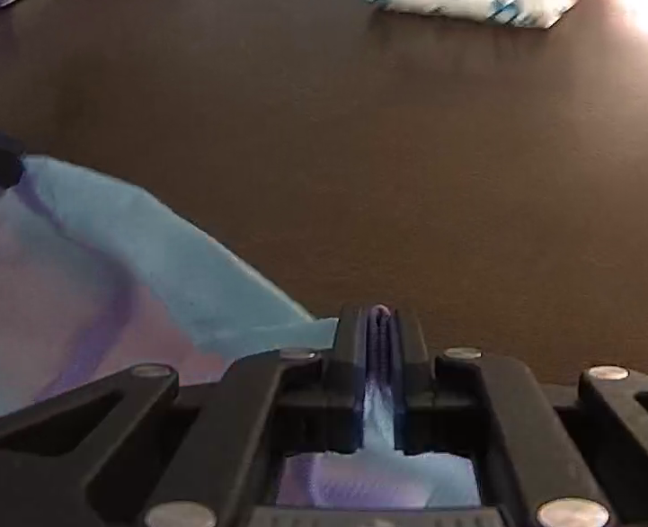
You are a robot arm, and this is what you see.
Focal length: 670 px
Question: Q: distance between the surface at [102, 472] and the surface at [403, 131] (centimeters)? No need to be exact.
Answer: about 35 centimeters

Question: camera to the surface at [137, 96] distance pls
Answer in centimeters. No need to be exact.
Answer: about 47 centimeters

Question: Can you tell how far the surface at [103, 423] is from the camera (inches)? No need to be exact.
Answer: about 3 inches

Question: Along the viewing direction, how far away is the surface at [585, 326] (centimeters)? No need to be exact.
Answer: about 26 centimeters

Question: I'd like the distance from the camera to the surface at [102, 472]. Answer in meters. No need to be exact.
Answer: about 0.07 meters

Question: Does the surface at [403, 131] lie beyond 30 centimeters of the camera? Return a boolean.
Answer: true

